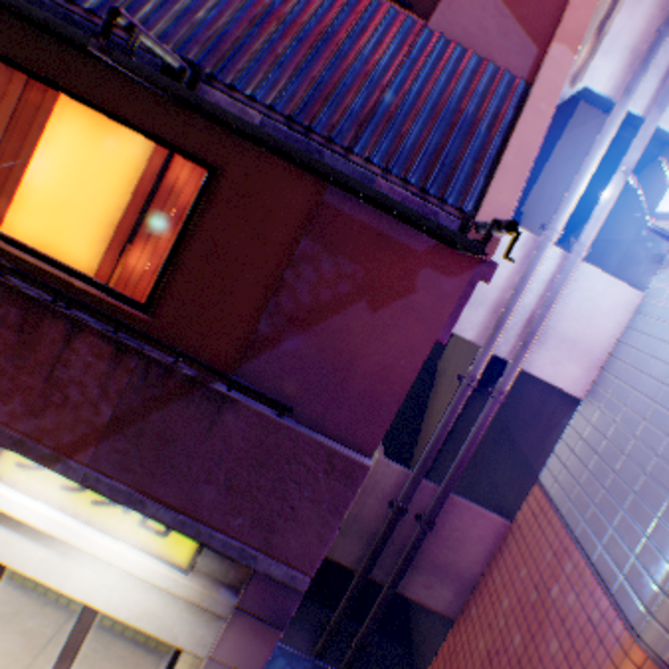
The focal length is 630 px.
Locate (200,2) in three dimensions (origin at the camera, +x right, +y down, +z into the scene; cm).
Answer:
(-106, -266, 506)

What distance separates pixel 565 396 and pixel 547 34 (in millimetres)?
7302

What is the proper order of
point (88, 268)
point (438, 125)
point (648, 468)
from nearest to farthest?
point (438, 125)
point (88, 268)
point (648, 468)

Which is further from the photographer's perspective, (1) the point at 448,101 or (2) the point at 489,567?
(2) the point at 489,567

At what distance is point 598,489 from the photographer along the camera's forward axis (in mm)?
8802

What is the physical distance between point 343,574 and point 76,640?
8.37 metres

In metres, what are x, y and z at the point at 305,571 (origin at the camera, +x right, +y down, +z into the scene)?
(-0.21, 1.90, 5.24)

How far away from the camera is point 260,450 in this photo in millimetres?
5106

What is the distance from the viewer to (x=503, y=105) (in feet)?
17.5

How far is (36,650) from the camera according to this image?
9.02 meters

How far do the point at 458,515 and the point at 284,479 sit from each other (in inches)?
273

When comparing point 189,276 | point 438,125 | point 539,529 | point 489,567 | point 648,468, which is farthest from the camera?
point 489,567

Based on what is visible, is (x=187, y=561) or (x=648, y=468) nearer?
(x=187, y=561)

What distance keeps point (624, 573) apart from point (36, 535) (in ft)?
21.0

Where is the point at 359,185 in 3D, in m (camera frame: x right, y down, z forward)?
(0.15, -0.86, 3.61)

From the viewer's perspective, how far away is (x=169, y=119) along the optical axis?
6.05m

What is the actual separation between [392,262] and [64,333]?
8.53 feet

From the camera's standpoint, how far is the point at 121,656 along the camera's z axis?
9.55 m

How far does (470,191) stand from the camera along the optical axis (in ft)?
16.0

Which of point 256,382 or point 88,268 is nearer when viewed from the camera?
point 256,382

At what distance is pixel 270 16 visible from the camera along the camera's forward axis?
203 inches

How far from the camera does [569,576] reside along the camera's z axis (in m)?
8.51

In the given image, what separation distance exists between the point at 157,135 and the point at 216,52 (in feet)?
4.70
